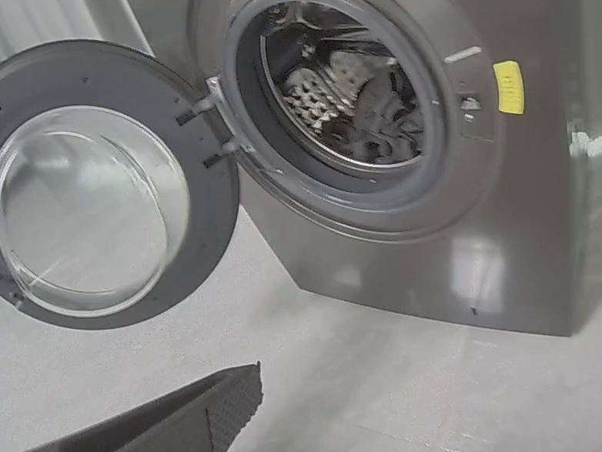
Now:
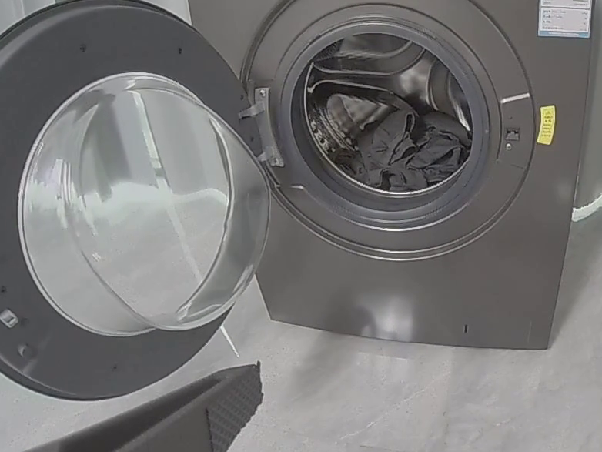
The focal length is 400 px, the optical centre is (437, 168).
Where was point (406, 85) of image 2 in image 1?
hidden
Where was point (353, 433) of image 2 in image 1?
[355, 412]
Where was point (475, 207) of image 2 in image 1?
[450, 189]
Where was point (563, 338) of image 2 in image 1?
[597, 321]
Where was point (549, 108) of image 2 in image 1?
[507, 64]
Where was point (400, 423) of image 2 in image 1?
[401, 406]
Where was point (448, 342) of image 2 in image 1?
[463, 321]
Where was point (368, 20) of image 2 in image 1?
out of view
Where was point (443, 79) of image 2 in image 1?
hidden
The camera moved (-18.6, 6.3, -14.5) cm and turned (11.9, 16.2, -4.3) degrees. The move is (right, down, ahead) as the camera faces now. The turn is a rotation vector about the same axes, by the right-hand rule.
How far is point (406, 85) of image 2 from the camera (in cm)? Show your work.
In image 1: hidden, so can't triangulate
Estimated depth ≈ 82.4 cm
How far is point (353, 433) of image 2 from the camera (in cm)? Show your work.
In image 1: (355, 412)
Lens distortion: too large to triangulate
Estimated depth ≈ 59.5 cm
